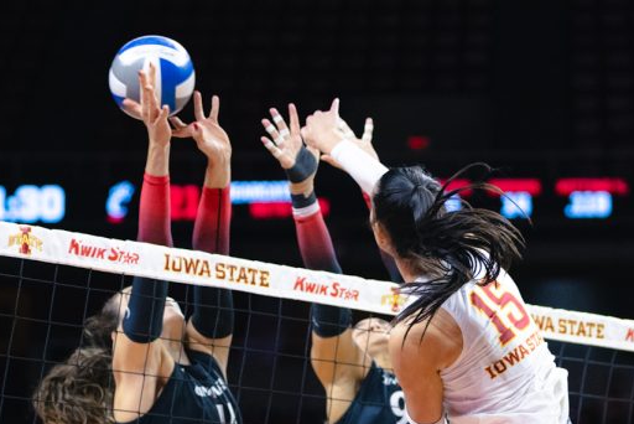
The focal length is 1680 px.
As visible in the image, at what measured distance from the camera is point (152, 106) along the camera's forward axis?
222 inches

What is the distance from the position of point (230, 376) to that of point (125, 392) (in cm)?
1447

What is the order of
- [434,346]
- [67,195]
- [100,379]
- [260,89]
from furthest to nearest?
[260,89], [67,195], [100,379], [434,346]

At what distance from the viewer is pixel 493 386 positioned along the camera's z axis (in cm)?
450

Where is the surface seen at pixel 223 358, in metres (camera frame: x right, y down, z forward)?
(-0.33, 0.52, 6.00)

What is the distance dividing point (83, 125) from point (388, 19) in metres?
4.62

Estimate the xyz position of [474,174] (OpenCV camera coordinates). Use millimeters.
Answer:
(1760, -421, 18743)

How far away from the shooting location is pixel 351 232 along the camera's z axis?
19.5 meters

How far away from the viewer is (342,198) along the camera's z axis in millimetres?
18797

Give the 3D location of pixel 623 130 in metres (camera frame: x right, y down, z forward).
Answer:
(3.78, -1.00, 20.68)

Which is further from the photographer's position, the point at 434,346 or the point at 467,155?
the point at 467,155

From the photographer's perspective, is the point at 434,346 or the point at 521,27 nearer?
the point at 434,346

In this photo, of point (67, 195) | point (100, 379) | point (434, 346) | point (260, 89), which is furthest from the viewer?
point (260, 89)

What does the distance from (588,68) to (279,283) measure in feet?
54.2

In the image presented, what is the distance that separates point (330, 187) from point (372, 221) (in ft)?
46.0

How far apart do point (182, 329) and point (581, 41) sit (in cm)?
1739

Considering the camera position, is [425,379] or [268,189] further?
[268,189]

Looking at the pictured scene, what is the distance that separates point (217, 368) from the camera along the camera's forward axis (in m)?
5.89

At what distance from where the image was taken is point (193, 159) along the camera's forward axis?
63.0ft

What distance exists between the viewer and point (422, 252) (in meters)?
4.53

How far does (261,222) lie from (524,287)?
3.69 meters

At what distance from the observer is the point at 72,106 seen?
22409mm

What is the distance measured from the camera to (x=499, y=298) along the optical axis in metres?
4.56
